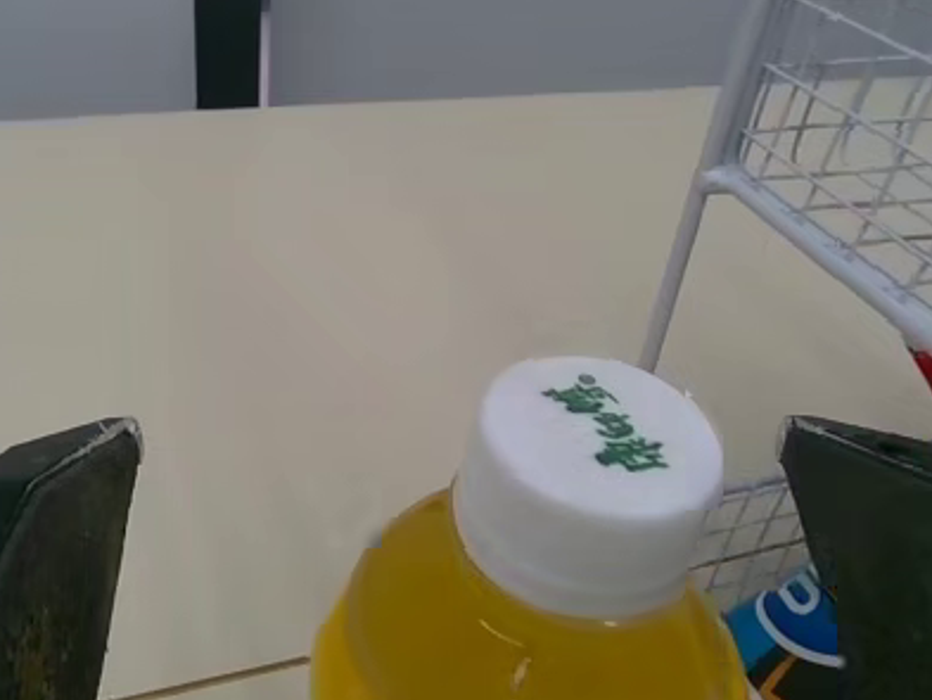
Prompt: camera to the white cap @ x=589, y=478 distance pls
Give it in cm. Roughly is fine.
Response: 10 cm or so.

